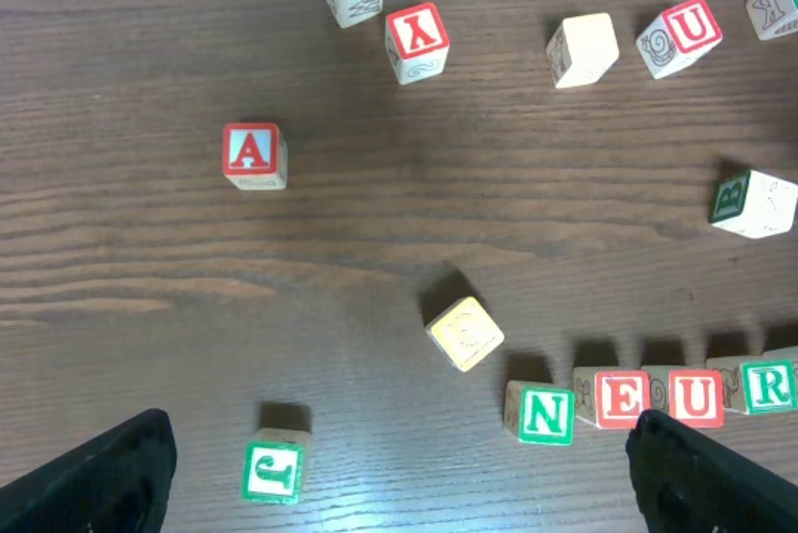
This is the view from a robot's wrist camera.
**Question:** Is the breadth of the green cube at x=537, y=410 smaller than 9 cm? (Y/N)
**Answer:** Y

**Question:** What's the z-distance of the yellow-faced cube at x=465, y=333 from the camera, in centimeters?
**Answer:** 26.1 cm

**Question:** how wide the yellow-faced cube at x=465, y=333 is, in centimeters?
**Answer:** 3.1 cm

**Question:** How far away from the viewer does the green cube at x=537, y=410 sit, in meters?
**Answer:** 0.258 m

